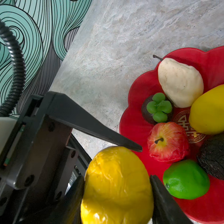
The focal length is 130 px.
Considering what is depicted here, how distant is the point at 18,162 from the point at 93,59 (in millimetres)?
426

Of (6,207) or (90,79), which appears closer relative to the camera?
(6,207)

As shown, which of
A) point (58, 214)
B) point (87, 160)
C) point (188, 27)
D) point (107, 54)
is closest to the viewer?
point (58, 214)

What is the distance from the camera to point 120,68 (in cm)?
37.5

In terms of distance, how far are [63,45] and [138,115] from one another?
54.4 centimetres

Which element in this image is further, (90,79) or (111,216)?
(90,79)

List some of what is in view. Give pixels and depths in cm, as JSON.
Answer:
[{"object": "wrinkly yellow fruit", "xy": [114, 166], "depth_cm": 8.1}]

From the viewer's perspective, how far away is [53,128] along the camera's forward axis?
0.362ft

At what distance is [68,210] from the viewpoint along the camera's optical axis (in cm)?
6.6

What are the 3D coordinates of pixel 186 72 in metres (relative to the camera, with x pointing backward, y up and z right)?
(-0.196, 0.059, 0.119)

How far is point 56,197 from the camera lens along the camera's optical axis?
130 millimetres

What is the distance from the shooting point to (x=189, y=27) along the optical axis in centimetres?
28.0

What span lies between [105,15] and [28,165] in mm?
546

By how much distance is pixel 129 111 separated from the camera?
0.885 ft

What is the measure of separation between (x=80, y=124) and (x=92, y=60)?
1.350ft

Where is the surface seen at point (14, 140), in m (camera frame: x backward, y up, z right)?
(-0.096, -0.020, -0.071)

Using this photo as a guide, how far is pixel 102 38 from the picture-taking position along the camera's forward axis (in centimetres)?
45.7

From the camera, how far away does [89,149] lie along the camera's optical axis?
0.377 meters
